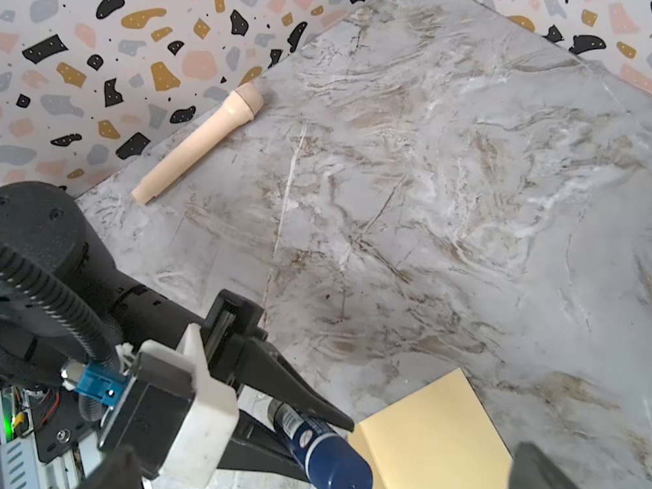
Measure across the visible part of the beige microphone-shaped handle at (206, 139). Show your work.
Real size: about 23.2 cm
Opposite edges: (141, 203), (257, 90)
Size in pixels = sqrt((257 - 141)^2 + (203 - 90)^2) = 162 px
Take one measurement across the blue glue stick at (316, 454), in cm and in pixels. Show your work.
Real size: about 2.4 cm
Opposite edges: (302, 466), (340, 435)
Size in pixels = sqrt((340 - 302)^2 + (466 - 435)^2) = 49 px
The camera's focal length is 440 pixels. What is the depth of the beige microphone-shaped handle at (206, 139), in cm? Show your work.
Depth = focal length * real size / size in pixels = 440 * 23.2 / 162 = 63.0 cm
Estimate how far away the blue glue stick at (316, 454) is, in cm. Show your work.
Depth = focal length * real size / size in pixels = 440 * 2.4 / 49 = 21.6 cm
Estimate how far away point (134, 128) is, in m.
0.76
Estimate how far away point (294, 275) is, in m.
0.53
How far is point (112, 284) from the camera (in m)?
0.25
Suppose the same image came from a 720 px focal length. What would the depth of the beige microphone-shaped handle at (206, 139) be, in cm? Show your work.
Depth = focal length * real size / size in pixels = 720 * 23.2 / 162 = 103.1 cm
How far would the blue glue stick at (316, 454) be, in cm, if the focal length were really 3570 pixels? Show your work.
Depth = focal length * real size / size in pixels = 3570 * 2.4 / 49 = 174.9 cm
